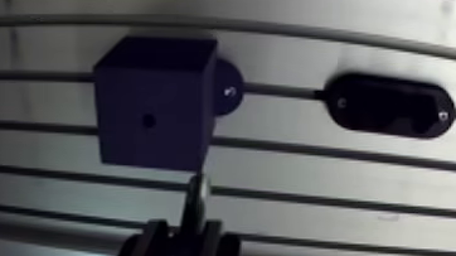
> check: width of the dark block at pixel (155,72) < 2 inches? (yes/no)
no
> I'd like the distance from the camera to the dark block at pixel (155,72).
I'd estimate 29.4 centimeters.
